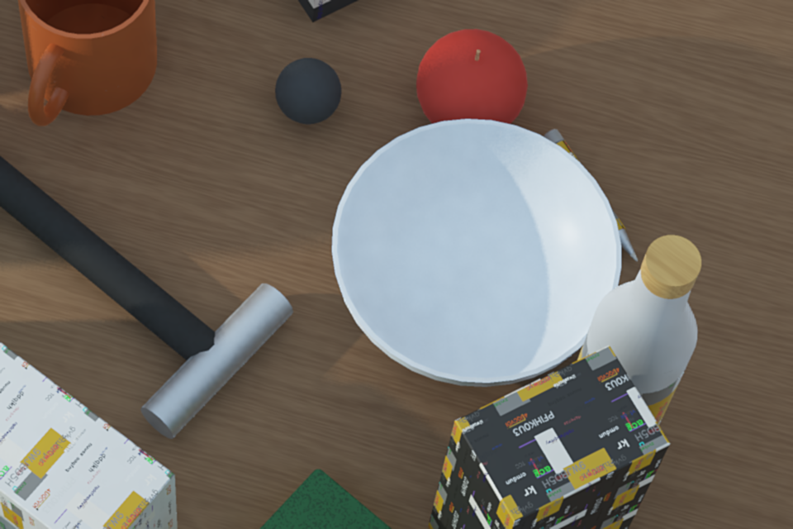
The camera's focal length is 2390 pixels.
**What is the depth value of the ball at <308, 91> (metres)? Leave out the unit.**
1.52

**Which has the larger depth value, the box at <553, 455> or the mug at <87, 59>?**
mug

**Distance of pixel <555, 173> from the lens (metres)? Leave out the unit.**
1.51

